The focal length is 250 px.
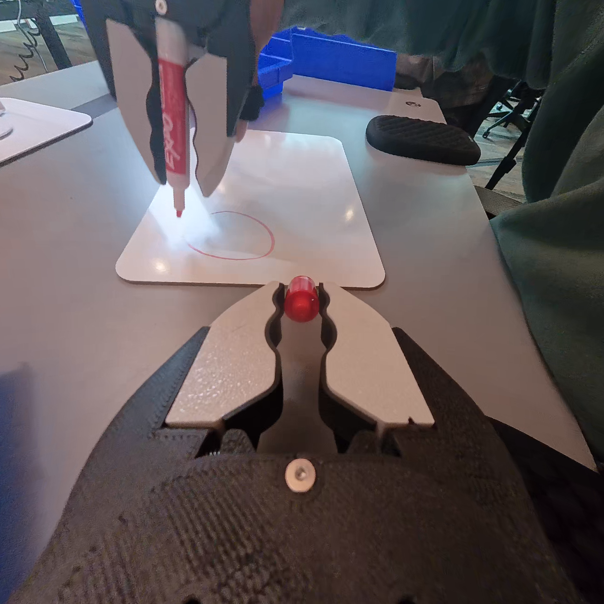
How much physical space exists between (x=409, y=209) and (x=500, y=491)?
0.313 m

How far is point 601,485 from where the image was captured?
0.133 metres

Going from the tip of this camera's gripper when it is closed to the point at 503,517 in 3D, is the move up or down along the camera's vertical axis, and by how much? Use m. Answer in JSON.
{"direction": "down", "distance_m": 0.050}

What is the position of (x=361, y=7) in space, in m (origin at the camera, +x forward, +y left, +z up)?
(0.205, -0.048, 0.238)

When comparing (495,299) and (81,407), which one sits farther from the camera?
(495,299)

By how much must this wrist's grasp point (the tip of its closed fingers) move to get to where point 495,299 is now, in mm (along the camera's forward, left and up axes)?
(86, -177, -7)

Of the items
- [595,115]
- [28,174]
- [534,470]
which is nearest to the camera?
[534,470]

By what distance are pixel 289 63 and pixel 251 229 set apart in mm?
463

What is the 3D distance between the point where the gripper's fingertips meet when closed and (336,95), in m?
0.624

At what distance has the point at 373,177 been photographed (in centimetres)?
34.9

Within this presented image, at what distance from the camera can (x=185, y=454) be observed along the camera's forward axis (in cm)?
5.7

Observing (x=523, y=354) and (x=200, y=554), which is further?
(x=523, y=354)

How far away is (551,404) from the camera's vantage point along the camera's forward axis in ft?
0.575

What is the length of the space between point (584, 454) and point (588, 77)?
28.4 cm

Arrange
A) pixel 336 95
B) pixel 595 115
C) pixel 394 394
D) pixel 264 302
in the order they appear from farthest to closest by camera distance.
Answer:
1. pixel 336 95
2. pixel 595 115
3. pixel 264 302
4. pixel 394 394

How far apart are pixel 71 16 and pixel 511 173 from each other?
555.4cm

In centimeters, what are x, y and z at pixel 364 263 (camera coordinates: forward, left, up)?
(24.0, -5.9, 3.6)

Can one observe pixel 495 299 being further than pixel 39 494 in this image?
Yes

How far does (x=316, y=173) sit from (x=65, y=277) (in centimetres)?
29.1

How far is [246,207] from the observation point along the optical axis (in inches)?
10.83

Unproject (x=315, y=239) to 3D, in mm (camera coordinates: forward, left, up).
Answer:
(255, -13, 63)

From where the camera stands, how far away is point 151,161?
0.636ft

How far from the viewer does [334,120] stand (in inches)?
18.33

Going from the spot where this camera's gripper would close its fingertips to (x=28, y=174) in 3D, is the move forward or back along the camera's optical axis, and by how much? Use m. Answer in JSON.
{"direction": "forward", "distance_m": 0.128}

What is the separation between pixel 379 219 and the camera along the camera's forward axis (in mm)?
289

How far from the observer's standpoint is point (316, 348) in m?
0.182

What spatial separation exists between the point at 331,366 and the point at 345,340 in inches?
0.53
